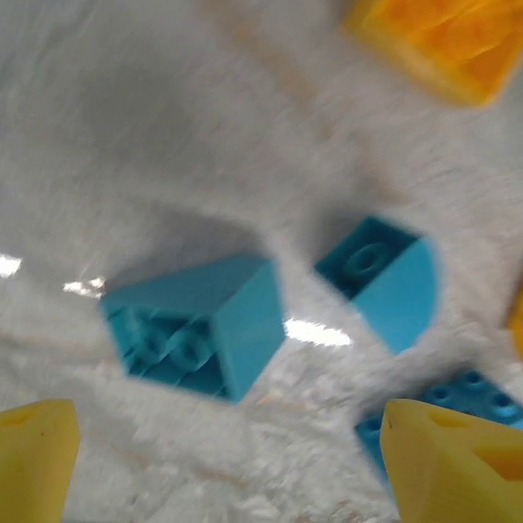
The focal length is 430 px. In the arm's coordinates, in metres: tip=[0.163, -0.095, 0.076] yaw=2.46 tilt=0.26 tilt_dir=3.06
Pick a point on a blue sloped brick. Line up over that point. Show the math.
Blue sloped brick: pixel (197, 327)
Spot straight below the gripper: (203, 346)
Error right in the picture ≈ -0.002 m
Error up in the picture ≈ 0.006 m
Picture right, in the arm's axes = (cos(yaw), sin(yaw)) = (cos(2.46), sin(2.46)) = (-0.777, 0.630)
Picture up, in the arm's axes = (-sin(yaw), cos(yaw)) = (-0.630, -0.777)
Move = error right × picture right + error up × picture up = -0.002 × (-0.777, 0.630) + 0.006 × (-0.630, -0.777) = (-0.002, -0.006) m
Goal = tip + move = (0.163, -0.095) + (-0.002, -0.006) = (0.161, -0.101) m
Distance to move = √((-0.002)² + (-0.006)²) = 0.006 m
Lined up before the move (within 0.02 m)? 0.006 < 0.02, so yes
